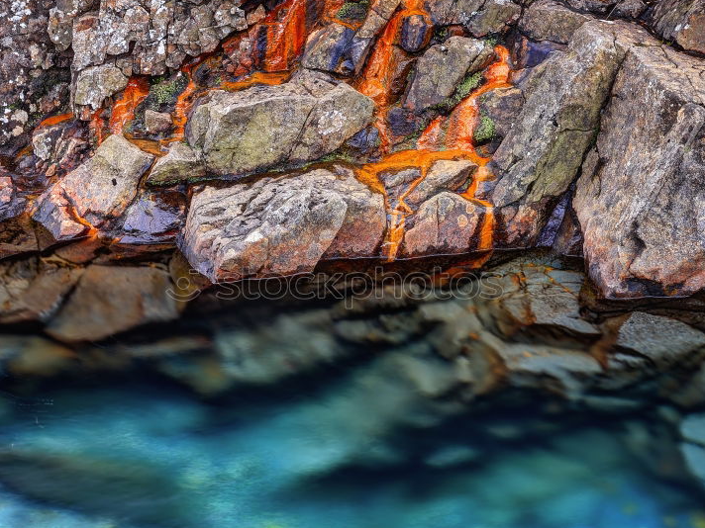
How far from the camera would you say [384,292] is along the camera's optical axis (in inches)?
269

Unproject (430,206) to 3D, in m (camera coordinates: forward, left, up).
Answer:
(7.09, -0.79, 0.59)

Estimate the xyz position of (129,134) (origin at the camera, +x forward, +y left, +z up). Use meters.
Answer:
(7.89, 2.56, 1.48)

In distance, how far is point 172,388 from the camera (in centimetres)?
582

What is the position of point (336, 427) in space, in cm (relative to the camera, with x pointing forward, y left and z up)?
(551, 13, -132)

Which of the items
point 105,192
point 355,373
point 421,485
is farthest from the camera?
point 105,192

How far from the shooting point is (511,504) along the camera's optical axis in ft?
16.1

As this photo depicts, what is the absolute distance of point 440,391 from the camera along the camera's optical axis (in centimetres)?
584

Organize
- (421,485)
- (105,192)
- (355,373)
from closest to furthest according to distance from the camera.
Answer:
(421,485) → (355,373) → (105,192)

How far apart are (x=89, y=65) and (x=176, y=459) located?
523 centimetres

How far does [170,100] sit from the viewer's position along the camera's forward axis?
26.8 ft

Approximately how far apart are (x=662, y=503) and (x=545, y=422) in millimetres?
1010

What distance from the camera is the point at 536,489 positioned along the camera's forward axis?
5014 millimetres

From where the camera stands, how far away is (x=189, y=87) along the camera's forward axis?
822cm

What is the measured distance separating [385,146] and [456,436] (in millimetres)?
3540

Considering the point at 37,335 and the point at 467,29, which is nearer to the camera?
the point at 37,335

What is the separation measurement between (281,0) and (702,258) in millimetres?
5465

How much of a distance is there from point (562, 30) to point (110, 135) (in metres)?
5.18

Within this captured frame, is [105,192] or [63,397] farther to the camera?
[105,192]

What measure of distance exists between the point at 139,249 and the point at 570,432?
465cm

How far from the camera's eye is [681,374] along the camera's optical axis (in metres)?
5.94

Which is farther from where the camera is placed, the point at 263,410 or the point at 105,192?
the point at 105,192

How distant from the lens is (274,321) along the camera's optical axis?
6.52m
